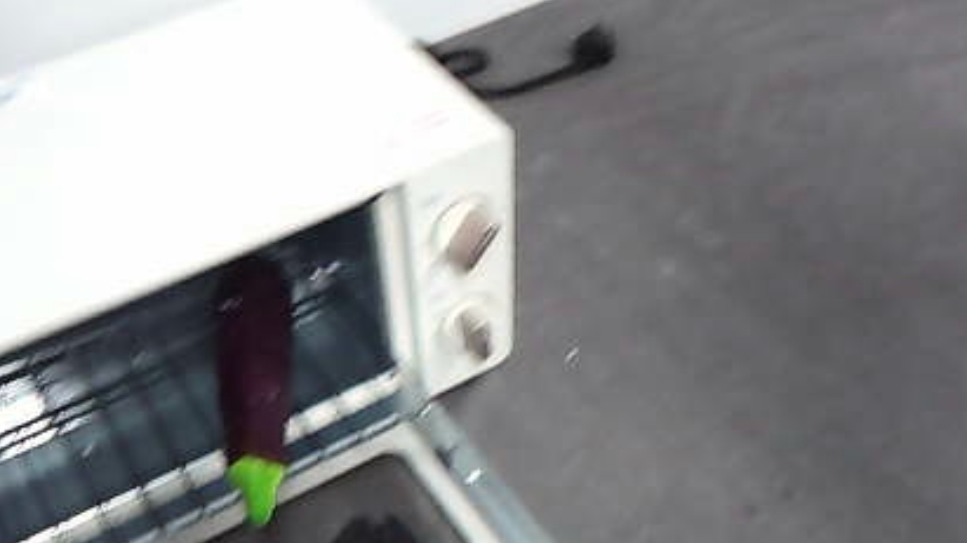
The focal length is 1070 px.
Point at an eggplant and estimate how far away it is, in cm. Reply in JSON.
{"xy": [255, 363], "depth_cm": 56.6}
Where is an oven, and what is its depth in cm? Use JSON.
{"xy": [109, 184], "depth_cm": 52.7}
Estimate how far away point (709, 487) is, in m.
0.62
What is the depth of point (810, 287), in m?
0.72
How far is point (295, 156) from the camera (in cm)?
52.7
